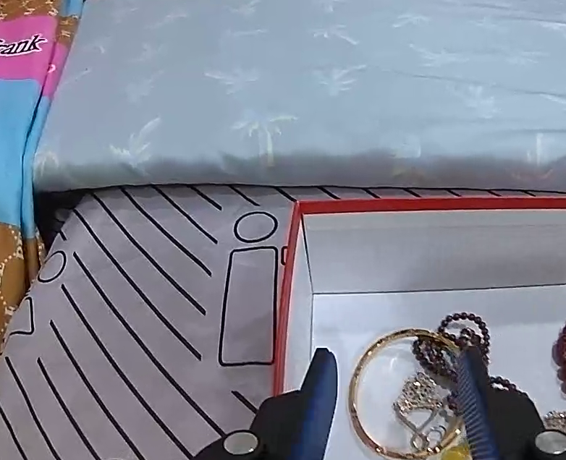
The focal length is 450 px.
Of the pair pixel (x=260, y=289) and pixel (x=310, y=206), the one farther out is pixel (x=260, y=289).
Depth-wise, of pixel (x=111, y=139) and pixel (x=203, y=424), the nearer is pixel (x=203, y=424).
The estimated depth of pixel (x=503, y=244) from the camera is nineteen centimetres.
Out of pixel (x=35, y=356) and pixel (x=140, y=155), the one further from the camera is pixel (x=140, y=155).
In the real scene, pixel (x=111, y=139) and pixel (x=503, y=244) are separated by twenty-six centimetres, point to point.
